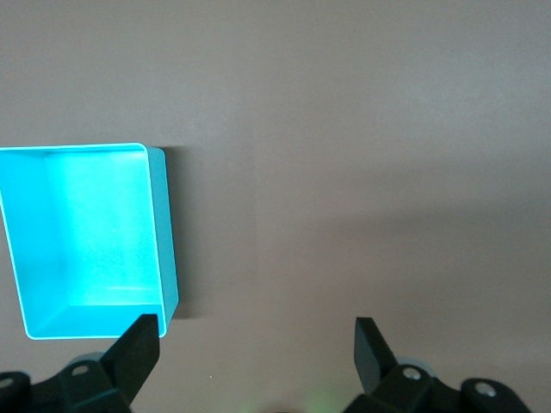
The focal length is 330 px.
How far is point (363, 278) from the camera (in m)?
0.638
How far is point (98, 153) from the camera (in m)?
0.598
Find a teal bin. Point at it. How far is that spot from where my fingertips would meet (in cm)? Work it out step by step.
Where the fingertips would meet: at (257, 336), depth ≈ 16.4 cm
Teal bin: at (87, 211), depth ≈ 61.9 cm
Ahead = object depth - fingertip depth = 61.9 - 16.4 = 45.5 cm
Right of the fingertips ≈ -34.6 cm
Down from the fingertips ≈ -6.0 cm
Straight-line distance = √(ahead² + right² + down²) = √(45.5² + (-34.6)² + (-6.0)²) = 57.5 cm
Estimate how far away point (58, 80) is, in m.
0.572
